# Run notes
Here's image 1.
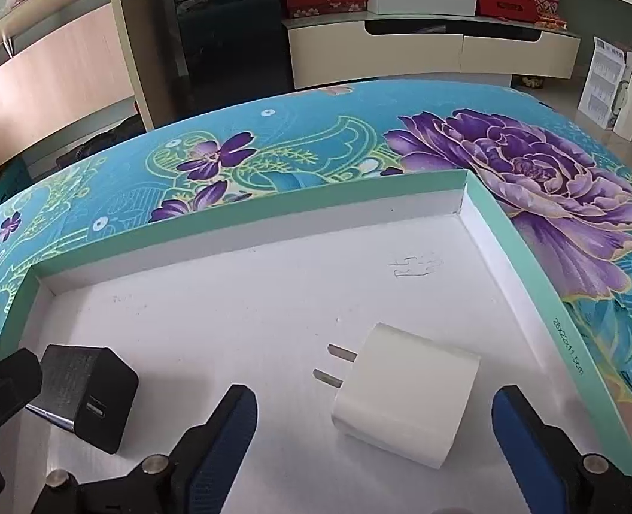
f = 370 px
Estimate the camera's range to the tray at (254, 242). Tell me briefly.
Around 209 millimetres.

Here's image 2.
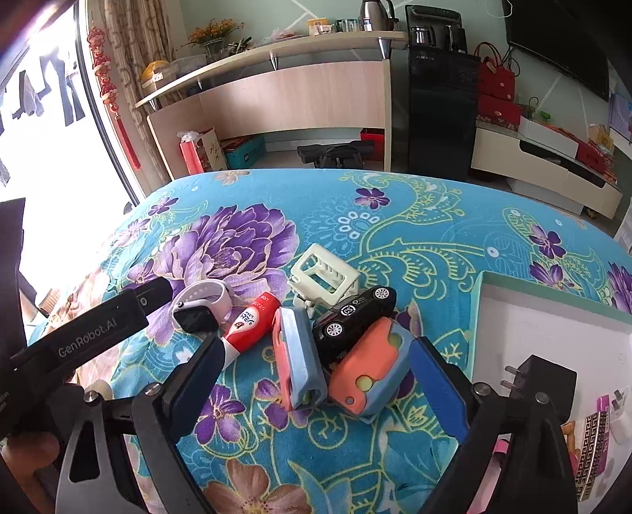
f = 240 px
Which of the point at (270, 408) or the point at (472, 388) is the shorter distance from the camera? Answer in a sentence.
That's the point at (472, 388).

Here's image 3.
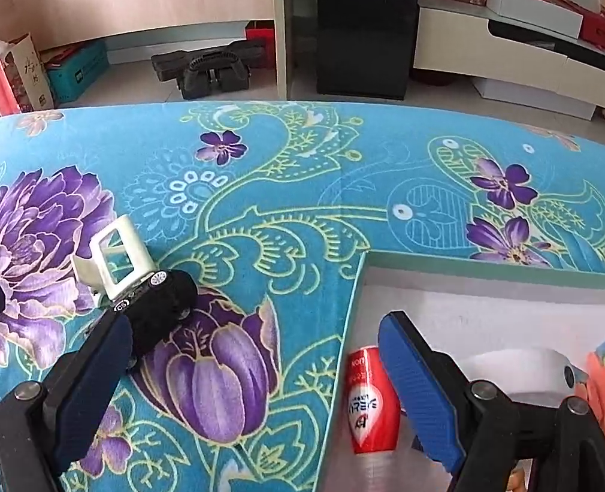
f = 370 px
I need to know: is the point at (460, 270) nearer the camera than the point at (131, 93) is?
yep

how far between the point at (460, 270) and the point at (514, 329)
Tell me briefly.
Looks like 56 millimetres.

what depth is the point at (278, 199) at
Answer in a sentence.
It's 264 millimetres away.

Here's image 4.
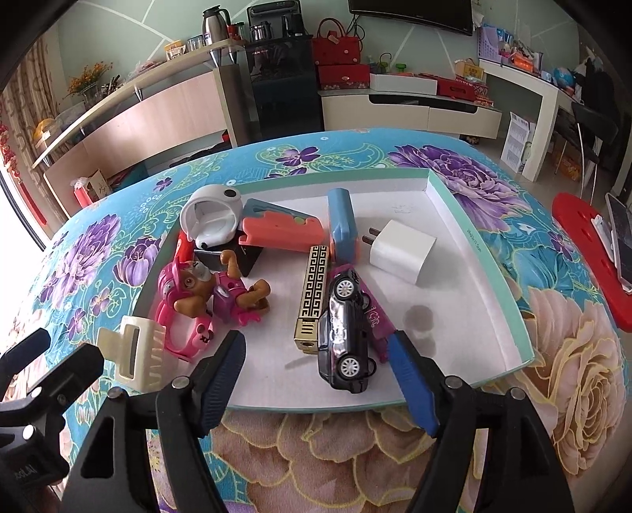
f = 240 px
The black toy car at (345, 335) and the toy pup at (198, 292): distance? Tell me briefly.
Just about 97 millimetres.

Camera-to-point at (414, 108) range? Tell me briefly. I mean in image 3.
Looks like 350 millimetres.

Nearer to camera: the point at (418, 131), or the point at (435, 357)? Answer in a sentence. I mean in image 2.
The closer one is the point at (435, 357).

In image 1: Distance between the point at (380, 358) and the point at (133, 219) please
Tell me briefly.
Estimated: 216 millimetres.

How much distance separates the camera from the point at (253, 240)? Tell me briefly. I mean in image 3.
Approximately 244 millimetres.

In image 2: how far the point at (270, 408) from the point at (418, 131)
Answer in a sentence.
I'd say 1205 millimetres.

